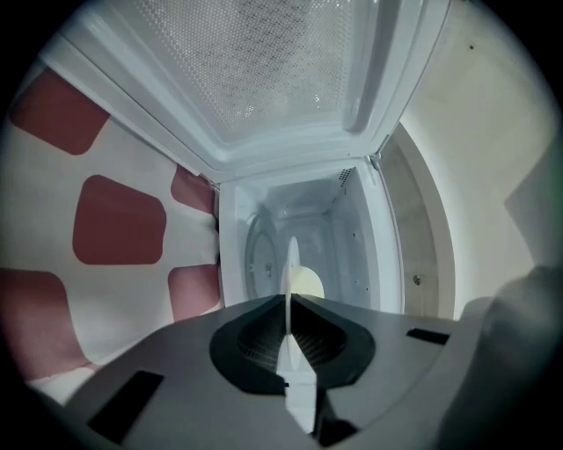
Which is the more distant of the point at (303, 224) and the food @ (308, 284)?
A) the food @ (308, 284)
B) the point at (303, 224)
B) the point at (303, 224)
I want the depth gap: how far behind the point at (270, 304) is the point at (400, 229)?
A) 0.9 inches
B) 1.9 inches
B) 1.9 inches
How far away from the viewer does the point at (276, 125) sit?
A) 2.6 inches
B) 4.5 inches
B) 4.5 inches
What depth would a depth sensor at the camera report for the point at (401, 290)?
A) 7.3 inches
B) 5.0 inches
B) 5.0 inches
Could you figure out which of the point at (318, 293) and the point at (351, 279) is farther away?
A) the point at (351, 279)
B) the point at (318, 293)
A) the point at (351, 279)
